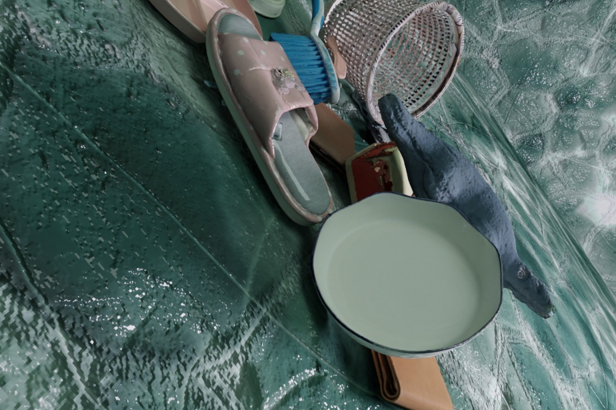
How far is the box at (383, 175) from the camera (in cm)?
87.7
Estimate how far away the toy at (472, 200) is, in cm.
80.7
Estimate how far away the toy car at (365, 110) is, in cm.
112.0
